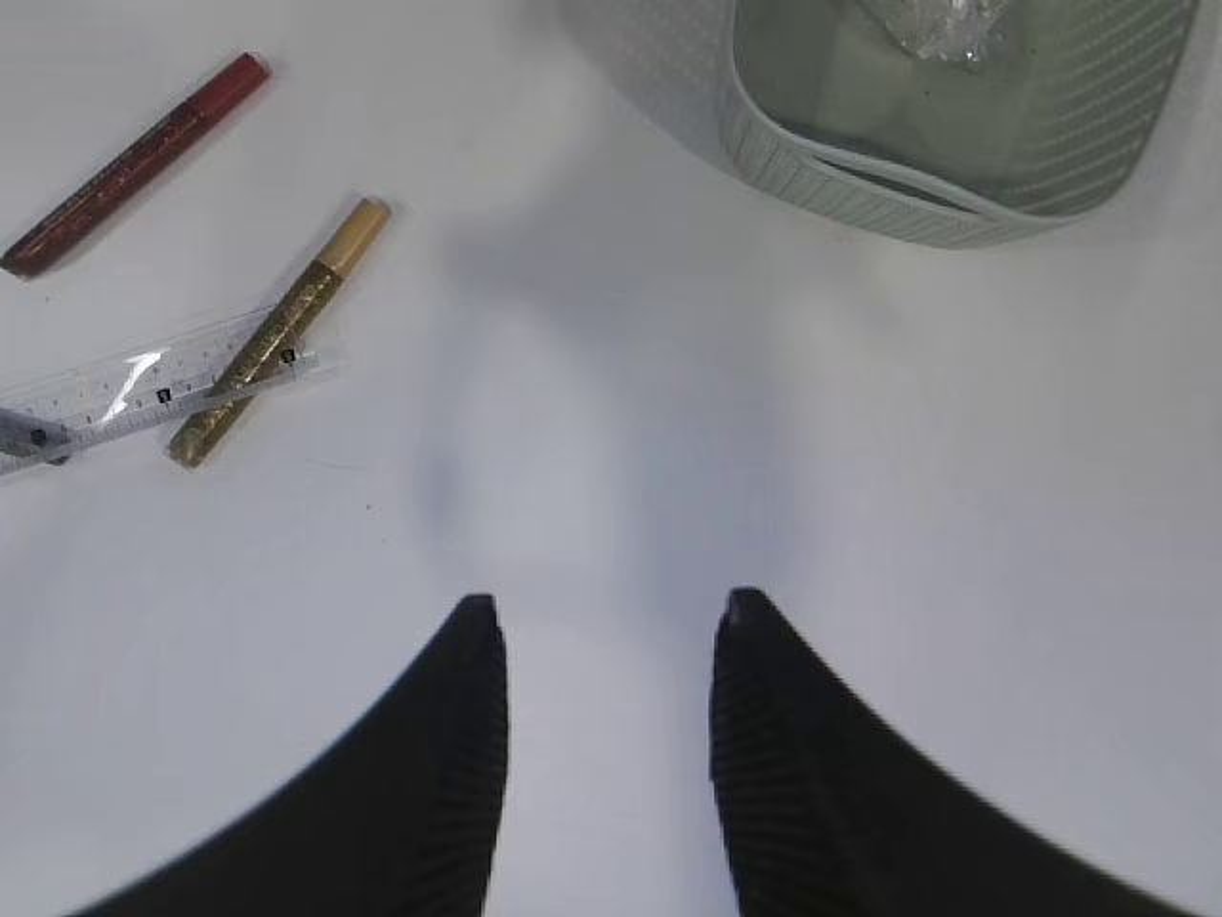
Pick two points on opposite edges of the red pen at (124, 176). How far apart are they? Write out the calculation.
Physical size ≈ 13.0 cm
Edges: (13, 272), (260, 61)
Apparent size = √((260 - 13)² + (272 - 61)²) = 325 px
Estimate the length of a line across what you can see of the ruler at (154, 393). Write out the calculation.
Physical size ≈ 3.3 cm
Edges: (140, 349), (164, 423)
Apparent size = √((164 - 140)² + (423 - 349)²) = 78 px
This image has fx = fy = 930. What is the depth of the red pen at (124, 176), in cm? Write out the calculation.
Depth = focal length × physical size / apparent size = 930 × 13.0 / 325 = 37.2 cm
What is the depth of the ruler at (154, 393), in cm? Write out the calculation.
Depth = focal length × physical size / apparent size = 930 × 3.3 / 78 = 39.3 cm
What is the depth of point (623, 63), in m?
0.40
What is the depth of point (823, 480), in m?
0.39
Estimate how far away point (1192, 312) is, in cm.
40.7
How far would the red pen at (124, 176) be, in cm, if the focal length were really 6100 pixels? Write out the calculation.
Depth = focal length × physical size / apparent size = 6100 × 13.0 / 325 = 244.0 cm
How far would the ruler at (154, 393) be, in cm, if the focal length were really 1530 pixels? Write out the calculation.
Depth = focal length × physical size / apparent size = 1530 × 3.3 / 78 = 64.7 cm
